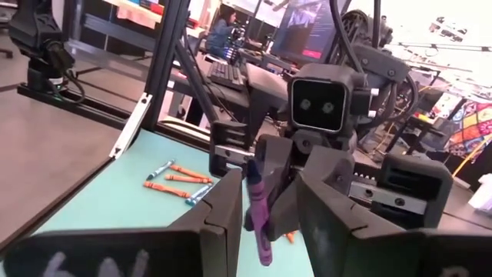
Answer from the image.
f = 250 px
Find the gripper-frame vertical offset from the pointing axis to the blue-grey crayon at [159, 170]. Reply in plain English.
The up/down offset of the blue-grey crayon at [159, 170] from the tool axis, in the gripper's own frame, is 17.2 centimeters down.

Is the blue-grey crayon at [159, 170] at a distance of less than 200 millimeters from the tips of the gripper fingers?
no

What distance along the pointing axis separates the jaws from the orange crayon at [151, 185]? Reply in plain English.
In the gripper's forward direction, the gap from the tips to the orange crayon at [151, 185] measures 29.0 centimeters.

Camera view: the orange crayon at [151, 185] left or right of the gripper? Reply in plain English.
The side of the gripper that the orange crayon at [151, 185] is on is the left.

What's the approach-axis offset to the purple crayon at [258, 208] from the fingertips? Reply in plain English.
Looking down the gripper's axis, the fingertips are behind the purple crayon at [258, 208] by 1.1 centimeters.

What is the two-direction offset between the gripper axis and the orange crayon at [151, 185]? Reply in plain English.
The sideways and vertical offset from the gripper's axis to the orange crayon at [151, 185] is 18.7 centimeters left and 17.6 centimeters down.

